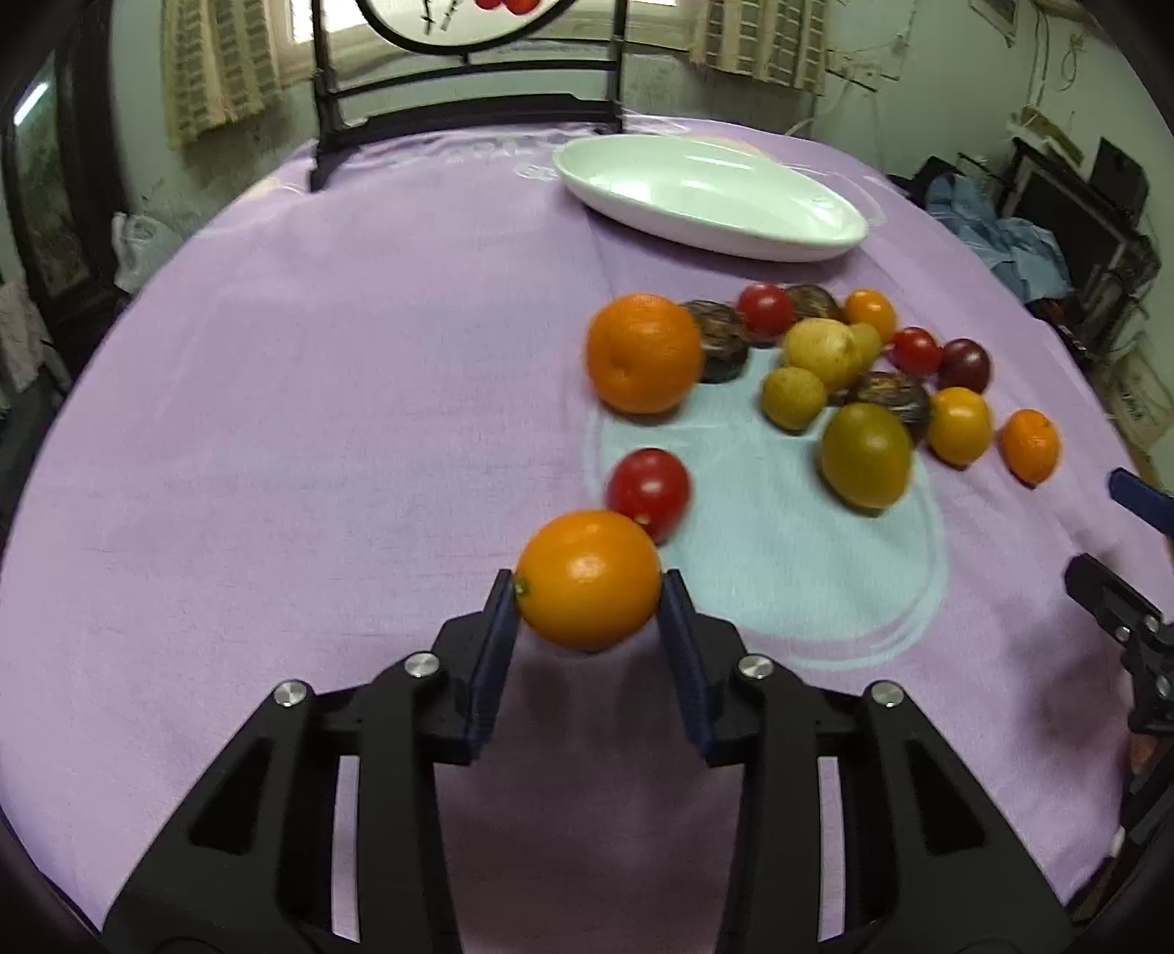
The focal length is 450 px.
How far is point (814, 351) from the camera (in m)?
0.17
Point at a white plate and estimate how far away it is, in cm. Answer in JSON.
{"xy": [695, 194], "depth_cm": 32.5}
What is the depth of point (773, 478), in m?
0.16
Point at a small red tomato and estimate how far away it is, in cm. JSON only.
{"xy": [650, 488], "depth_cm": 12.9}
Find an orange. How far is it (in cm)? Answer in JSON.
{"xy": [646, 356], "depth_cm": 15.1}
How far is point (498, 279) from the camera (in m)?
0.23
